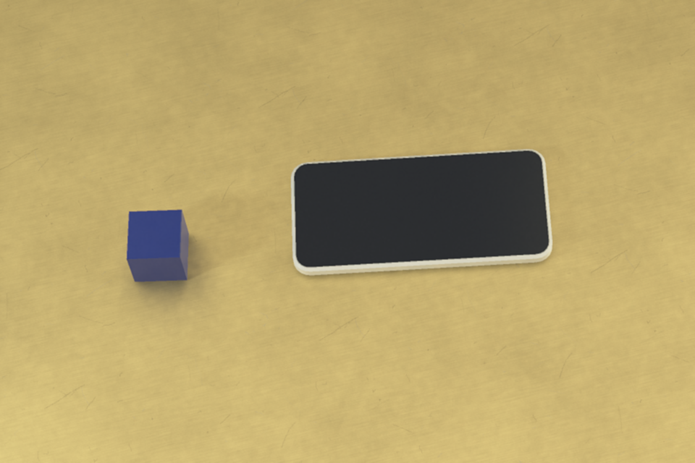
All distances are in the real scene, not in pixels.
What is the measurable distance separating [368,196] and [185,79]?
14.9 cm

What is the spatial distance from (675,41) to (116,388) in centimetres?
41.1

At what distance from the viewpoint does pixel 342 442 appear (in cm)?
116.2

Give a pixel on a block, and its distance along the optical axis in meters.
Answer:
(158, 245), 1.192 meters

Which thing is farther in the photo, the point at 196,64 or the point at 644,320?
the point at 196,64

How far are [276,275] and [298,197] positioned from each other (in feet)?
0.167

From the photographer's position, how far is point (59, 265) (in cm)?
122.6

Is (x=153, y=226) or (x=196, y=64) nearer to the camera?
(x=153, y=226)

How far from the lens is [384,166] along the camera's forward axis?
4.048ft

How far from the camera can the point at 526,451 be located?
1.152 meters

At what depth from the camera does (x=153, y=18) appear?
1.304 metres

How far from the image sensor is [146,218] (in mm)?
1201

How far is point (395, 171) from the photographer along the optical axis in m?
1.231

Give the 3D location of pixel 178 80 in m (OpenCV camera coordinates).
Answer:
(-0.107, -0.096, 1.281)

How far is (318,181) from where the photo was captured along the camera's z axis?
4.041 ft

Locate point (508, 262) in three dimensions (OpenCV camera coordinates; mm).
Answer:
(96, 19, 1204)

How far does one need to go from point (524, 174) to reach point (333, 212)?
11.8 centimetres
